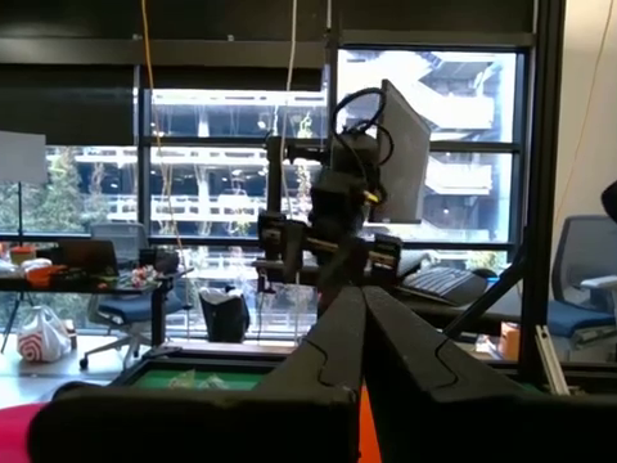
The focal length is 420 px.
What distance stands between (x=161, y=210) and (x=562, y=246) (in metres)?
2.949

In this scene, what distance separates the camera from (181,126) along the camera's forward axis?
3.317 m

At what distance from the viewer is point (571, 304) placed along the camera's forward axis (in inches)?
103.78

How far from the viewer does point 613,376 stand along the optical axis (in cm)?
74.5

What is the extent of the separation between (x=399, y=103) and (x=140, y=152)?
2.666 meters

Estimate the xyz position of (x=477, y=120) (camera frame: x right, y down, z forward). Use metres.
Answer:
(1.386, -0.911, 3.400)

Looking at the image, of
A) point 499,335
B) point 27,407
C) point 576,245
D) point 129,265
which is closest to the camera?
point 27,407

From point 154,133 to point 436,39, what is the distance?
2319mm

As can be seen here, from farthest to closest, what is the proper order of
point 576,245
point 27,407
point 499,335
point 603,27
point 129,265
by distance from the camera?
point 603,27, point 576,245, point 129,265, point 499,335, point 27,407

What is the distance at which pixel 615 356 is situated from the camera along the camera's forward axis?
245.1 cm

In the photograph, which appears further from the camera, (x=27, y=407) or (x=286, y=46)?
(x=286, y=46)

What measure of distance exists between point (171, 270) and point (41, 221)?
1742 millimetres

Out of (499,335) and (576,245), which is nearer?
(499,335)

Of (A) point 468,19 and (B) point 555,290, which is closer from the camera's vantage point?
(B) point 555,290

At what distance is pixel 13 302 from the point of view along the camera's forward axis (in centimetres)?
327.5

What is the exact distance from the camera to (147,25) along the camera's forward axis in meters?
3.154

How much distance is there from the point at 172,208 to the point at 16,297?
1.405 m

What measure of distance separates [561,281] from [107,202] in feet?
11.066

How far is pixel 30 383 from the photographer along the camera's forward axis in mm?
2549

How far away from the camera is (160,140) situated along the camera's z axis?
3.311 metres

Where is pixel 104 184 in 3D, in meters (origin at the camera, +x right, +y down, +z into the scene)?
(-1.629, -0.375, 3.326)

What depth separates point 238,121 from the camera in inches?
130.46

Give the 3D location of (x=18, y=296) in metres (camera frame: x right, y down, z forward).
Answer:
(-2.280, 0.511, 3.252)
